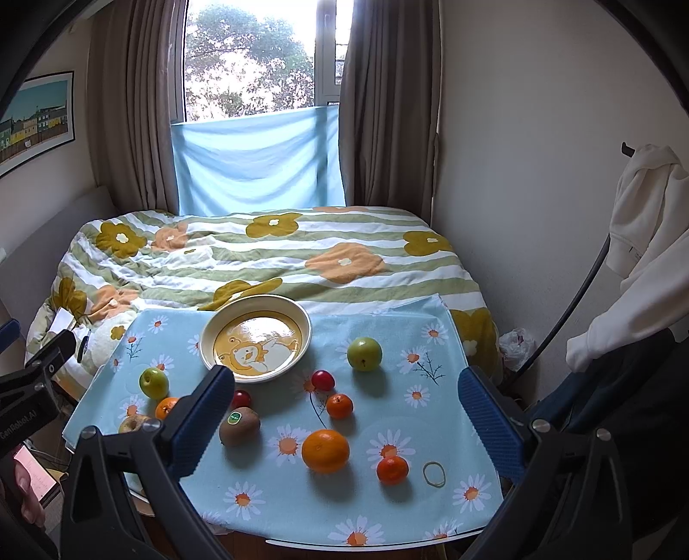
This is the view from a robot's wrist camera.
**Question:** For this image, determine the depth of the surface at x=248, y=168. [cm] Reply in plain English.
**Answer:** Approximately 145.4 cm.

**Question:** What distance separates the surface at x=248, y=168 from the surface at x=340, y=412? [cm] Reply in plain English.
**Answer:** Somewhere around 158.9 cm.

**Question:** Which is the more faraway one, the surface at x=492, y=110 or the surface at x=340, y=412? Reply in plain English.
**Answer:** I'd go with the surface at x=492, y=110.

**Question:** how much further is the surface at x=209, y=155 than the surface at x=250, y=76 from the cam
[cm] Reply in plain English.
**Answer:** By about 22.8 cm.

